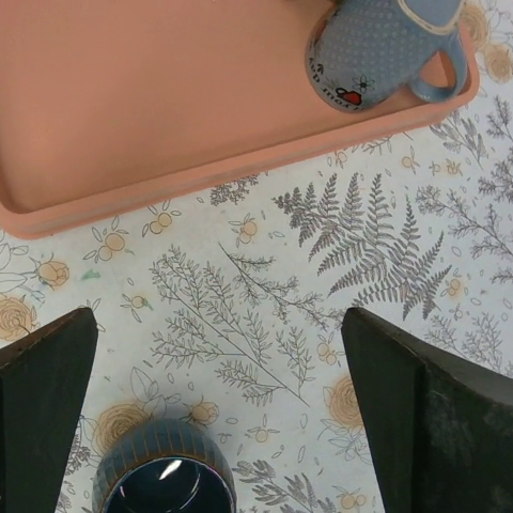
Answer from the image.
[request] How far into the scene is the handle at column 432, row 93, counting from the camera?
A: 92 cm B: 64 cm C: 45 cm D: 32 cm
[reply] D
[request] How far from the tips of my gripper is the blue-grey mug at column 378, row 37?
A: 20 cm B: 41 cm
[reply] A
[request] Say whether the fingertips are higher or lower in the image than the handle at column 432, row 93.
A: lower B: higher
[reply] A
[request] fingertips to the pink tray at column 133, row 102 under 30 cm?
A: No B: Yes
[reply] B
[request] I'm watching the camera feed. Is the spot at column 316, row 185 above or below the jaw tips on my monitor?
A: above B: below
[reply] A
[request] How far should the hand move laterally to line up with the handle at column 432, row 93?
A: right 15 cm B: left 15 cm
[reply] A
